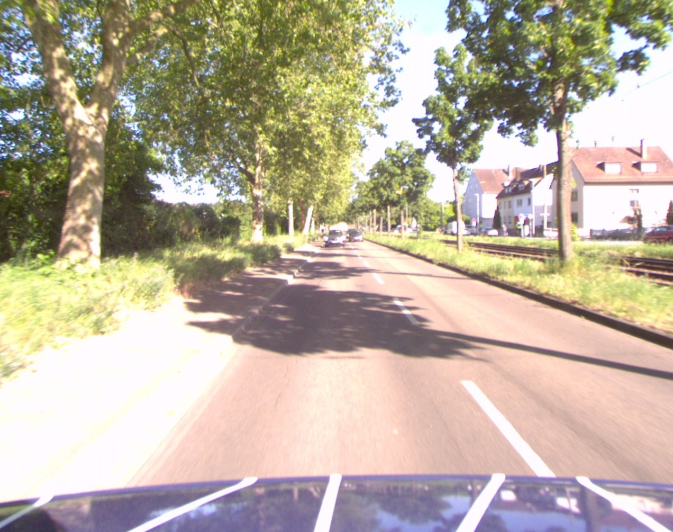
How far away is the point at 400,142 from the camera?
41.1 meters

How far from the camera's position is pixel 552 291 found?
34.5ft

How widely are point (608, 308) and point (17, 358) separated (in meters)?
8.38

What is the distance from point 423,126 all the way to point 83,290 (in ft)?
60.6

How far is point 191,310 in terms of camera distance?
9600 millimetres

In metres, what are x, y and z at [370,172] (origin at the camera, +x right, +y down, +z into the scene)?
(5.06, -13.83, 70.20)

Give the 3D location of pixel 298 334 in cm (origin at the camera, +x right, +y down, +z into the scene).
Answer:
(-62, 110, 790)

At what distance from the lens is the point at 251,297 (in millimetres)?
11481

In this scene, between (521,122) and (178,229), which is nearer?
(521,122)

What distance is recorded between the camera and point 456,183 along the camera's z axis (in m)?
21.3

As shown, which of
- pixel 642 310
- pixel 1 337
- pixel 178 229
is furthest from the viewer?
pixel 178 229

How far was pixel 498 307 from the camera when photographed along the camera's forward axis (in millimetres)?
10342

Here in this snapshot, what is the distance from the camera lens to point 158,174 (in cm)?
2176

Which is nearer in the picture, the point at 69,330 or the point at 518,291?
the point at 69,330

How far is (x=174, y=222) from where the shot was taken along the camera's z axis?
28.7 meters

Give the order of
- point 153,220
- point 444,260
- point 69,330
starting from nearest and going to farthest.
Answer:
point 69,330
point 444,260
point 153,220

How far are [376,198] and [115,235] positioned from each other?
141ft

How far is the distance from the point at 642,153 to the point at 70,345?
72134mm

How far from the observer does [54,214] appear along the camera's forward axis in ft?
56.6

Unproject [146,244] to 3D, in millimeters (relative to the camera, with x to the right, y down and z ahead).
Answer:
(-9793, -1157, 24780)

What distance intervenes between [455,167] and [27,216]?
1672cm

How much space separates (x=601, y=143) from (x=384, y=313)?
65754 millimetres
